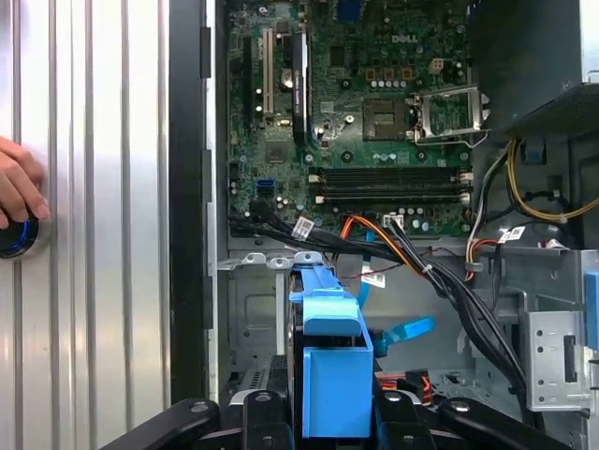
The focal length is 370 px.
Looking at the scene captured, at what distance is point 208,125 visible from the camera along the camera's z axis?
0.225 metres

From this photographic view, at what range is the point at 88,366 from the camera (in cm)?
39.3

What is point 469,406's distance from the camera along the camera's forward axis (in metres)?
0.108

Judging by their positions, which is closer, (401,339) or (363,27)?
(401,339)

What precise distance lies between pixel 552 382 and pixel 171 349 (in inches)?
9.07

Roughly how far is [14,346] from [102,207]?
0.176m

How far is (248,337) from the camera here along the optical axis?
1.263ft

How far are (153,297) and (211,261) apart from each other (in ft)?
0.673

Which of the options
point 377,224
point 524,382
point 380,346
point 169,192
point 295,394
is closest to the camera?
point 295,394

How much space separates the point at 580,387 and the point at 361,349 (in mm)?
201

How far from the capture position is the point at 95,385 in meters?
0.392

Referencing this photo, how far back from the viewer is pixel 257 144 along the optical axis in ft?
1.235

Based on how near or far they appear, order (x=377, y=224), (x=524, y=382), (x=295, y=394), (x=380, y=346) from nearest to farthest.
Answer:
(x=295, y=394)
(x=380, y=346)
(x=524, y=382)
(x=377, y=224)

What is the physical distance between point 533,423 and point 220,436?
9.44 inches

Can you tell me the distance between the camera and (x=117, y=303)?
394 millimetres

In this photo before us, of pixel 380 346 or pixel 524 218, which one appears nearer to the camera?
pixel 380 346

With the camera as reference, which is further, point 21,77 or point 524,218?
point 21,77

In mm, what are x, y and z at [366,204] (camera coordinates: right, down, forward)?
(68, -24, 366)

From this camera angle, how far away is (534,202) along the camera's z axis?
0.380 meters

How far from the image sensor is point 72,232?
39.6cm

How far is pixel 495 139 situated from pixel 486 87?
0.050 m

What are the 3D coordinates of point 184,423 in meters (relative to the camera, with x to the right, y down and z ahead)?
(-0.030, 0.051, 0.097)

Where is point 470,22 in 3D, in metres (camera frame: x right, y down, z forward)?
(0.177, -0.211, 0.375)
